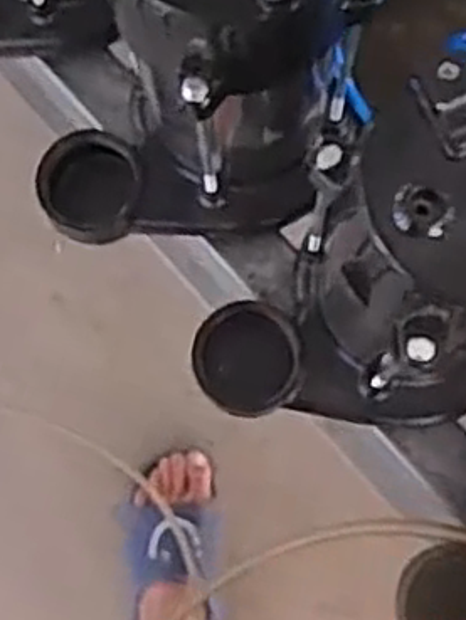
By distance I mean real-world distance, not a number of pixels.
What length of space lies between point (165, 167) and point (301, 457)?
89.9 cm

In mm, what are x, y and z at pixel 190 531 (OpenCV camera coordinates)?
(-48, 251, 1261)

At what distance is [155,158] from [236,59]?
0.16 metres

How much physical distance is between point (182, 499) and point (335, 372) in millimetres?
823

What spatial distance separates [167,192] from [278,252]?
68 mm

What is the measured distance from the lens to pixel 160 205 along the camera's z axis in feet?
1.81

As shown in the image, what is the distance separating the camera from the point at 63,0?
0.57 m

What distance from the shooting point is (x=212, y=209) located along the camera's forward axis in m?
0.56

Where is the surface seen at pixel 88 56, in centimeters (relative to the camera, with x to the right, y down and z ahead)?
(-8.1, -14.3, 59.8)

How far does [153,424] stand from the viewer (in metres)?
1.42

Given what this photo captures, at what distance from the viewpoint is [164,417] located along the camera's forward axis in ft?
4.64

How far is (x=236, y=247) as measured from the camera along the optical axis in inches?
22.87

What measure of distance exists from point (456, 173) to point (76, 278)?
1.11 meters

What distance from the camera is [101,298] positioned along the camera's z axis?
1.43 m

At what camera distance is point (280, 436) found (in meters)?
1.41

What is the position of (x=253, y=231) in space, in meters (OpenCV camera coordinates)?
(0.011, -0.042, 0.572)

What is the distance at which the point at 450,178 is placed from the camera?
346 mm
